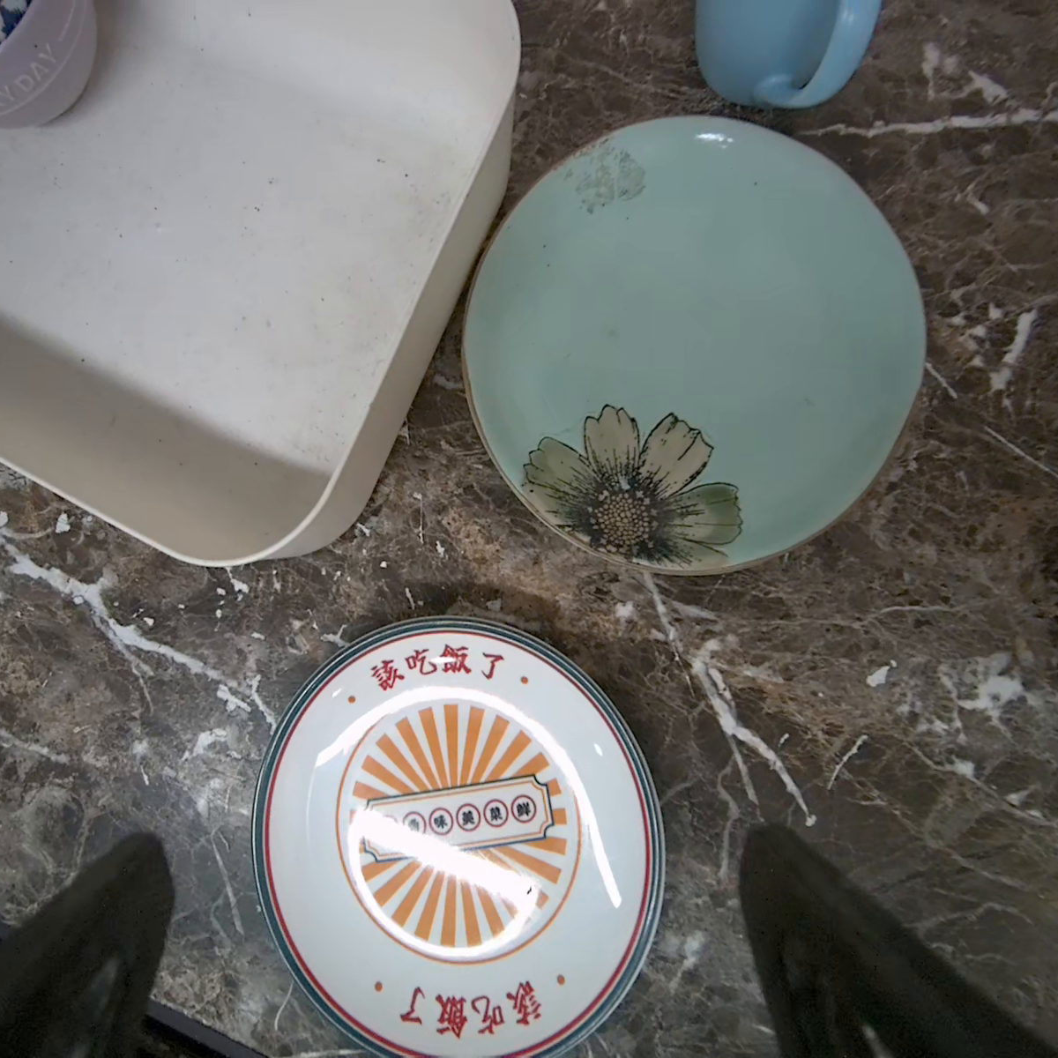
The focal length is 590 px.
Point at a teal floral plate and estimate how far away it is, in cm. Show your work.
Location: (692, 338)
Opposite edges: (532, 511), (852, 180)
Size in pixels = √((852 − 532)² + (511 − 180)²) = 460 px
Actual size ≈ 19.7 cm
Depth = focal length × actual size ÷ size in pixels = 590 × 19.7 ÷ 460 = 25.3 cm
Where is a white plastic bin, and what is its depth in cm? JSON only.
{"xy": [88, 274], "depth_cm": 32.9}
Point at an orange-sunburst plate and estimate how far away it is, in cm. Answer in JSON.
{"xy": [458, 834], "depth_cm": 26.8}
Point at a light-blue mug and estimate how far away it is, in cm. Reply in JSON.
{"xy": [776, 45], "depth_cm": 24.9}
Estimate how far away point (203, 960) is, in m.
0.290
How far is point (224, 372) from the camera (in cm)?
31.4
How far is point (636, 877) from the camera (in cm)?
24.9
